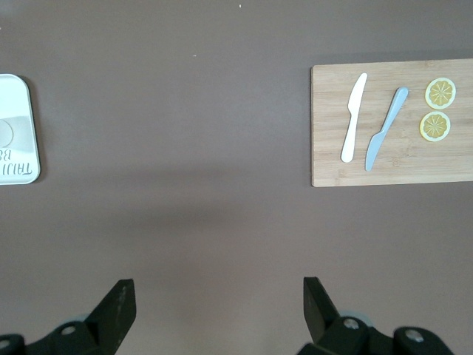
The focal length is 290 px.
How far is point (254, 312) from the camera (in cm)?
63.6
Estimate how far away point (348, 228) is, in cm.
60.4
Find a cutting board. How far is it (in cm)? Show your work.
Pixel: (409, 159)
Edge pixels: (390, 62), (395, 184)
Apparent span = sqrt((395 - 390)**2 + (184 - 62)**2) = 122 px
Actual span ~ 23.9 cm
Depth = focal length * actual span / apparent span = 290 * 23.9 / 122 = 56.8 cm
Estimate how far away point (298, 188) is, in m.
0.594
